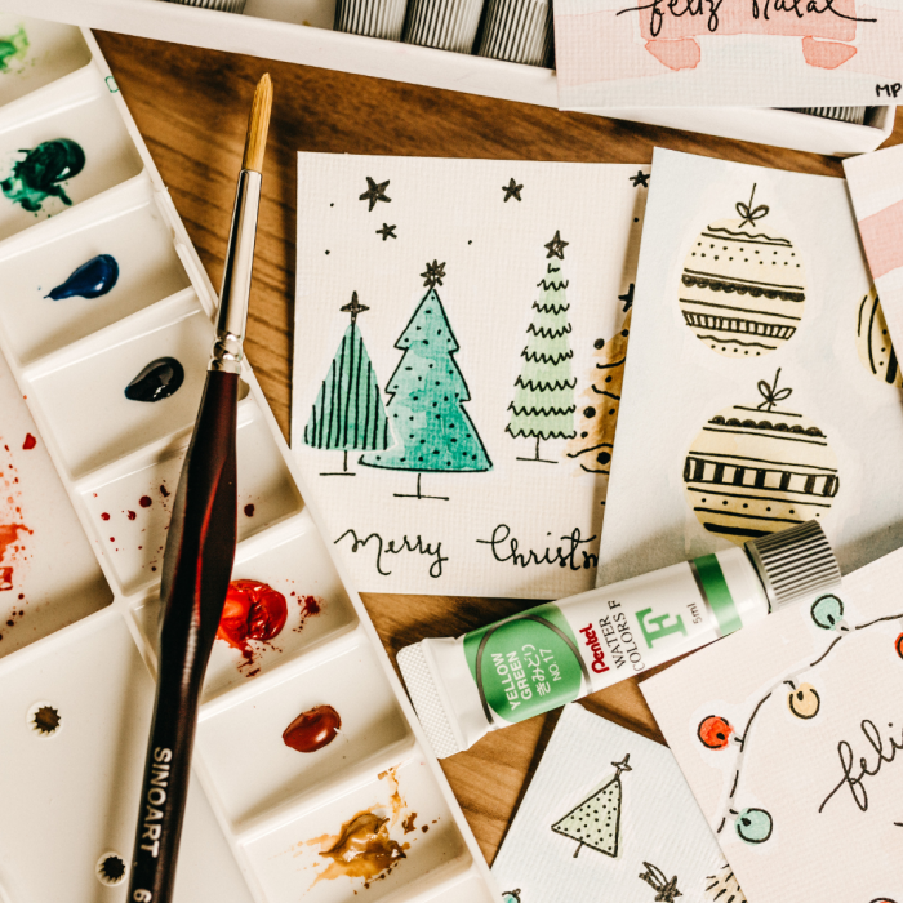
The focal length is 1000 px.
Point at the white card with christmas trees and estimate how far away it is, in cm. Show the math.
Position in the image: (462, 367)
Opposite edges: (458, 591), (466, 161)
Size in pixels = sqrt((466 - 458)^2 + (591 - 161)^2) = 430 px
Actual size: about 6.7 cm
Depth = focal length * actual size / size in pixels = 1000 * 6.7 / 430 = 15.6 cm
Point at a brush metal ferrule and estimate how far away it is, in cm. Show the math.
Position in the image: (236, 275)
Opposite edges: (226, 370), (249, 169)
Size in pixels = sqrt((249 - 226)^2 + (370 - 169)^2) = 202 px
Actual size: about 2.9 cm
Depth = focal length * actual size / size in pixels = 1000 * 2.9 / 202 = 14.4 cm
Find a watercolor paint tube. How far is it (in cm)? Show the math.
Position in the image: (606, 634)
Opposite edges: (417, 707), (831, 552)
Size in pixels = sqrt((831 - 417)^2 + (707 - 552)^2) = 442 px
Actual size: about 6.6 cm
Depth = focal length * actual size / size in pixels = 1000 * 6.6 / 442 = 14.9 cm
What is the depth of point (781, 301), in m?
0.16
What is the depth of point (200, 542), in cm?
13.7
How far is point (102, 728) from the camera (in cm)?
14.6
